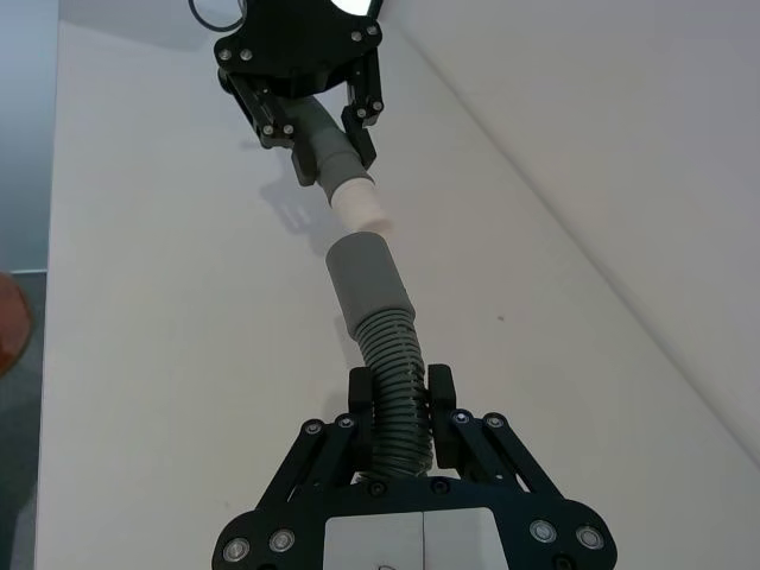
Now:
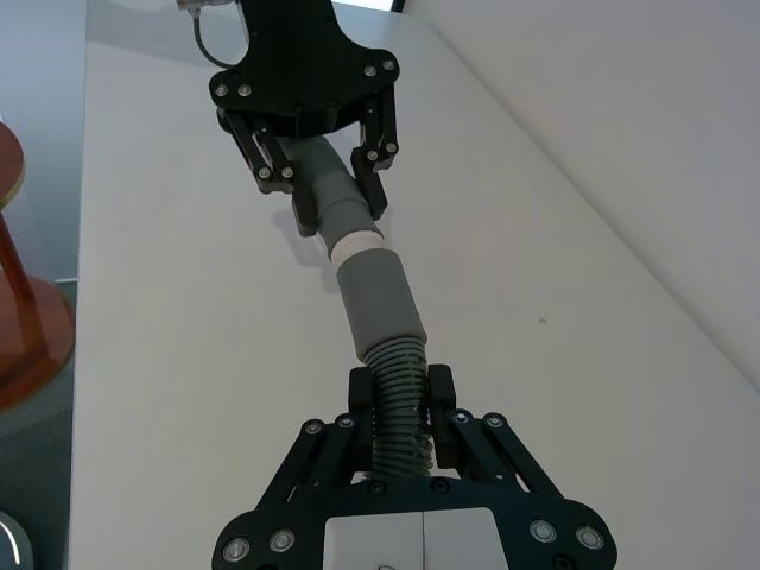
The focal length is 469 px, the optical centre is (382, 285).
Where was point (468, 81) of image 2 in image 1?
[440, 89]
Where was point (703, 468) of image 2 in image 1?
[643, 456]
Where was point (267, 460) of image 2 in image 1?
[234, 441]
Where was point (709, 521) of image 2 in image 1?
[646, 504]
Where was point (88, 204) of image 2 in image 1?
[59, 189]
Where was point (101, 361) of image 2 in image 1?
[69, 343]
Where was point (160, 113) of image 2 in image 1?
[135, 103]
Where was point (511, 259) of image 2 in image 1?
[474, 259]
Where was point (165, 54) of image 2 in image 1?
[141, 45]
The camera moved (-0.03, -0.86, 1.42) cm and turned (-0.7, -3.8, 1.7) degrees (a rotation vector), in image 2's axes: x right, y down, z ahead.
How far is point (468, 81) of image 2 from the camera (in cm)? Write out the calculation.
Same point in image 1: (440, 89)
Lens distortion: small
Without the rotation = (440, 89) rotated by (0.7, 3.8, -1.7) degrees = (466, 78)
Shift in y = 78 - 81 = -3 px, too small to triangulate
Estimated depth ≈ 59.1 cm
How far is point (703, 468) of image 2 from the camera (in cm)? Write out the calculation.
Same point in image 1: (643, 456)
Lens distortion: small
Without the rotation = (643, 456) rotated by (0.7, 3.8, -1.7) degrees = (689, 448)
Shift in y = 448 - 468 = -20 px
Pixels from centre = 448 - 285 = 163 px
Depth = (focal length · move down - pixels from centre · move ahead) / shift = (469 · (-0.86) - 163 · 1.42) / (-20) = (-403.34 - 231.46) / (-20) = -634.8 / (-20) = 31.7 cm
